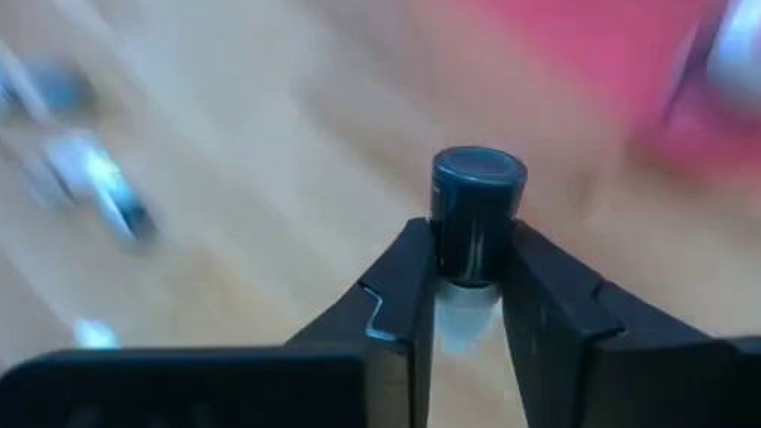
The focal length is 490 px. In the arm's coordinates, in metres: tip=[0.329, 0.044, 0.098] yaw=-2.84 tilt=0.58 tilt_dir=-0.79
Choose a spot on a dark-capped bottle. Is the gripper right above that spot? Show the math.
Dark-capped bottle: at (476, 220)
Spot straight below the gripper: (477, 247)
Gap right in the picture ≈ 0.004 m
Gap up in the picture ≈ 0.005 m
Picture right, in the arm's axes = (cos(yaw), sin(yaw)) = (cos(-2.84), sin(-2.84)) = (-0.955, -0.297)
Picture up, in the arm's axes = (-sin(yaw), cos(yaw)) = (0.297, -0.955)
Move = gap right × picture right + gap up × picture up = 0.004 × (-0.955, -0.297) + 0.005 × (0.297, -0.955) = (-0.002, -0.006) m
New position = tip + move = (0.329, 0.044) + (-0.002, -0.006) = (0.327, 0.038) m
Distance to move = √((-0.002)² + (-0.006)²) = 0.006 m
Lined up (within 0.02 m)? 0.006 < 0.02, so yes
